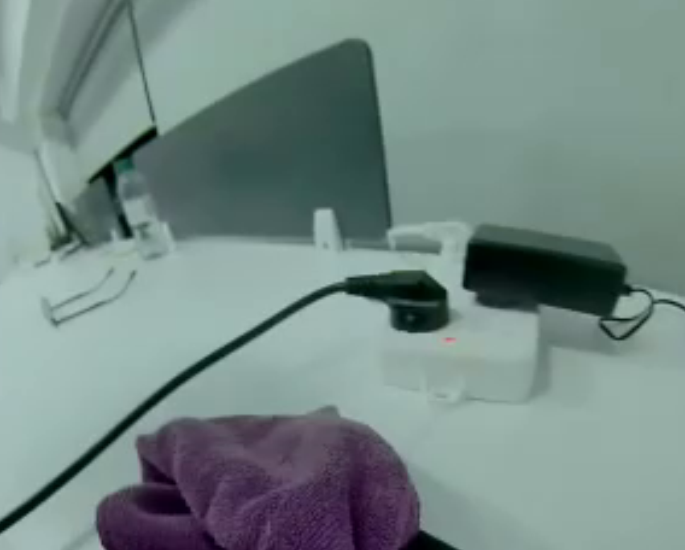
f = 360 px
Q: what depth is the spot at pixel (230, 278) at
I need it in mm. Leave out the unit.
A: 497
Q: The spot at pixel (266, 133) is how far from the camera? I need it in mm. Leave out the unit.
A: 556
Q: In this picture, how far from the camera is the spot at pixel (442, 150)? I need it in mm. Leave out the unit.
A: 672
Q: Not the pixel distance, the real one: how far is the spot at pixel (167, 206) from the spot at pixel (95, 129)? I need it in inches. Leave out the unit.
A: 68.6
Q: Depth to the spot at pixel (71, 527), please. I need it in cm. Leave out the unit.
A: 12.8
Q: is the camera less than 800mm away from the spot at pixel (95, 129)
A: No
